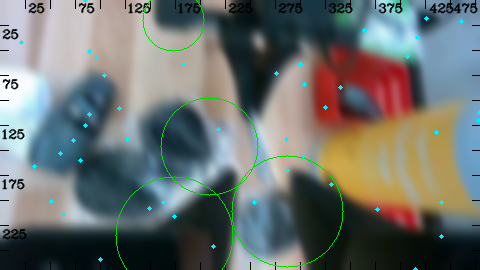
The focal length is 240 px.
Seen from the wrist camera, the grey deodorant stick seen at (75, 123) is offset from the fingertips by seventeen centimetres left.
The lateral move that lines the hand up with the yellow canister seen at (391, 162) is fourteen centimetres right.
